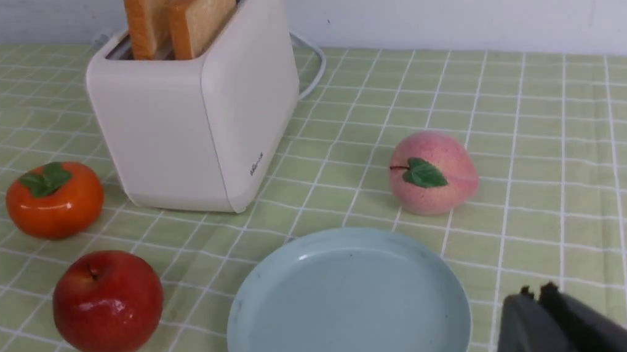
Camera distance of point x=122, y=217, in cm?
~58.8cm

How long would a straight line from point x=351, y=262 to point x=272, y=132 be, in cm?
~17.6cm

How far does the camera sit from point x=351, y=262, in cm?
~48.9cm

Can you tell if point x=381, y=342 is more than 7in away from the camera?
yes

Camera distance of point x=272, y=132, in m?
~0.591m

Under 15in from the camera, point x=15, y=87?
no

